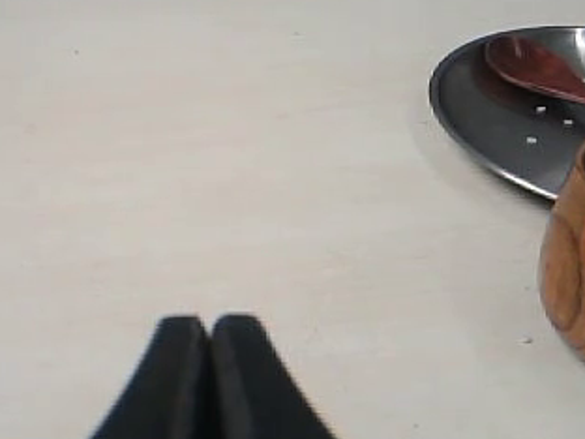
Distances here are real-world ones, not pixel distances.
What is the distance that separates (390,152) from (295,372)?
0.549 ft

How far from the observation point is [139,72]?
1.821ft

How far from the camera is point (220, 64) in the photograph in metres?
0.565

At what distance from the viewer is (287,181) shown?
46.9 cm

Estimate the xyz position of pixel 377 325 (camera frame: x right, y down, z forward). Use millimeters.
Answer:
(34, 43, 388)

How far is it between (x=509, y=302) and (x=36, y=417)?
199mm

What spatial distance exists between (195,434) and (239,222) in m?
0.349

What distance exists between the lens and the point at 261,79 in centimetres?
55.2

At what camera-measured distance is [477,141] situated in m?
0.490

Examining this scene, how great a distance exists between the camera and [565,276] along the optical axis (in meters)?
0.354

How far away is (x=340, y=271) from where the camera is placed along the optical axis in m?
0.414

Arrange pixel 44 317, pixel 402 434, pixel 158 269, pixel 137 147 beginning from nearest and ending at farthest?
pixel 402 434 < pixel 44 317 < pixel 158 269 < pixel 137 147

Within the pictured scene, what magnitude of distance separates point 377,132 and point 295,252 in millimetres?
117

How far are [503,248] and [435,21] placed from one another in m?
0.245

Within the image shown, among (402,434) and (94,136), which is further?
(94,136)

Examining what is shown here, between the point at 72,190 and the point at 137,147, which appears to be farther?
the point at 137,147

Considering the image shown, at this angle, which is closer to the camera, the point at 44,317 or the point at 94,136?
the point at 44,317

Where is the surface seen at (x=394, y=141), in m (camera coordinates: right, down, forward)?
(0.055, -0.042, 0.502)

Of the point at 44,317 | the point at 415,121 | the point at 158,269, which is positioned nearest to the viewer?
the point at 44,317

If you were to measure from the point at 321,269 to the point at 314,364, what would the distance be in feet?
0.187

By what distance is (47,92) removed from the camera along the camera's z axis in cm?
52.9

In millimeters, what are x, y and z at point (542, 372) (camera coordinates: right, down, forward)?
(95, 58, 374)

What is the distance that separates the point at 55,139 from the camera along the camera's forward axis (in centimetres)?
48.9
